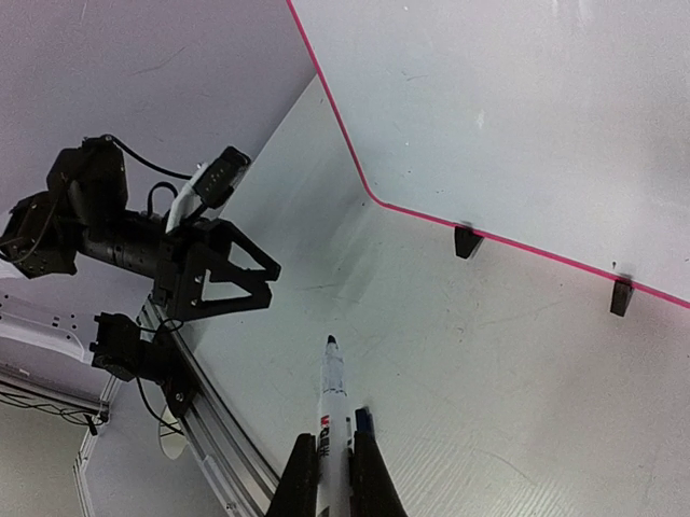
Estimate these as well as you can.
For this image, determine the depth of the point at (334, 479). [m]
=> That's 0.078 metres.
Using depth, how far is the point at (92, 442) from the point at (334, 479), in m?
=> ~0.941 metres
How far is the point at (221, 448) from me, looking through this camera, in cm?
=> About 43.1 centimetres from the camera.
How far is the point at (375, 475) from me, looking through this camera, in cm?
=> I'd say 7.1 centimetres.
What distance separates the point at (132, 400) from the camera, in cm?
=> Approximately 63.8 centimetres.
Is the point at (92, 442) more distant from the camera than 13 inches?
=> Yes
